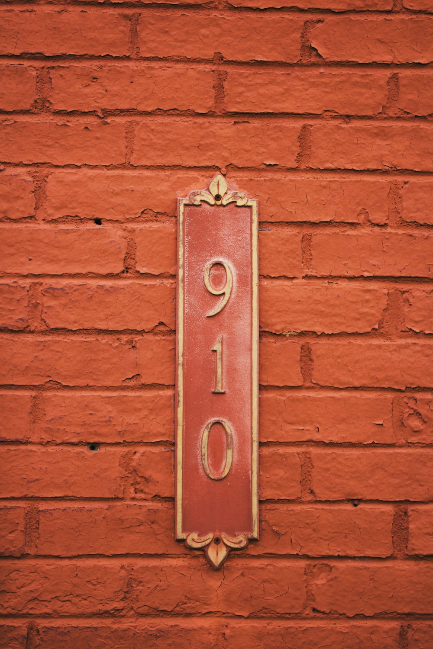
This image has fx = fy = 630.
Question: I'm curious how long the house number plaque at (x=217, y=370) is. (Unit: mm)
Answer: 465 mm.

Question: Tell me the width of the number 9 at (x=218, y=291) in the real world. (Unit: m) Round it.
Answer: 0.03 m.

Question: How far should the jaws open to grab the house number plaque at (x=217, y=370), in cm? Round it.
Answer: 9 cm.

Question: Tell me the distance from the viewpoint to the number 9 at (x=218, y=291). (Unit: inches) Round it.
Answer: 29 in.

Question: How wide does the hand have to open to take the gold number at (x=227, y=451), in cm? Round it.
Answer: 4 cm.

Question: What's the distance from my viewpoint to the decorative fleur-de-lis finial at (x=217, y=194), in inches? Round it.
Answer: 30 in.

